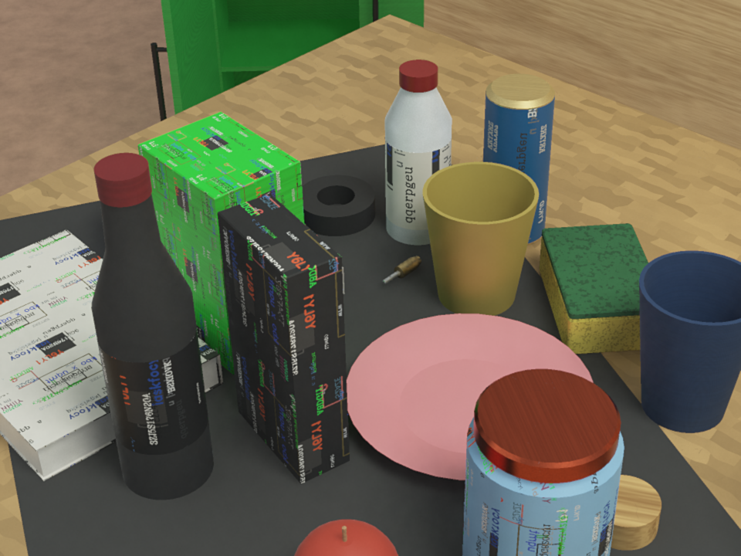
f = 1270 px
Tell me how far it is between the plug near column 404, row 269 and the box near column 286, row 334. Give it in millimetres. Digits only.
258

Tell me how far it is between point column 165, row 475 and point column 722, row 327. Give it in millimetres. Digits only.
360

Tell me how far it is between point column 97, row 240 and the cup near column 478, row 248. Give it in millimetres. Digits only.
336

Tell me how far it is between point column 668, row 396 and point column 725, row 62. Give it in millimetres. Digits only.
484

